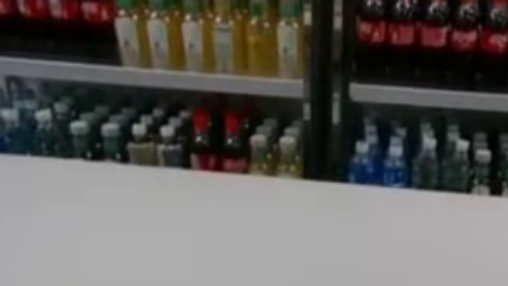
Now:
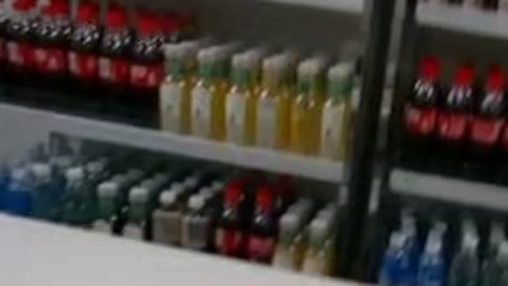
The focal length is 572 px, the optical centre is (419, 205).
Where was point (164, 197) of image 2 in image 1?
[135, 130]
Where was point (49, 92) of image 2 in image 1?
[1, 36]
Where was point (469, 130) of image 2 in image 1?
[418, 36]
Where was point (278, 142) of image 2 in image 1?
[237, 65]
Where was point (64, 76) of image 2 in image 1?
[14, 19]
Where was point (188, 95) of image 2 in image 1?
[144, 27]
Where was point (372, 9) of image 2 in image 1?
out of view
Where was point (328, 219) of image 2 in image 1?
[295, 135]
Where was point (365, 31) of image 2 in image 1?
out of view
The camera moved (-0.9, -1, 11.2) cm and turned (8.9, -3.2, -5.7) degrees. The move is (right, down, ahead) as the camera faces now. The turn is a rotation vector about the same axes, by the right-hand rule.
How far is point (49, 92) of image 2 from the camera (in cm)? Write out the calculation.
Same point in image 1: (1, 36)
Lens distortion: small
With the camera's turn undone = (1, 36) rotated by (-8.9, 3.2, 5.7) degrees = (75, 98)
Shift in x = 75 − 49 = 26 px
Pixels from centre = 75 − 419 = -344 px
Depth = (focal length × move right − pixels from centre × move ahead) ÷ shift = (572 × (-0.9) − (-344) × 11.2) ÷ 26 = (-514.8 − (-3852.8)) ÷ 26 = 3338 ÷ 26 = 128.4 cm
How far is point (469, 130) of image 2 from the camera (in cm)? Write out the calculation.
Same point in image 1: (418, 36)
Lens distortion: small
With the camera's turn undone = (418, 36) rotated by (-8.9, 3.2, 5.7) degrees = (461, 131)
Shift in x = 461 − 469 = -8 px, too small to triangulate
Depth ≈ 125.0 cm
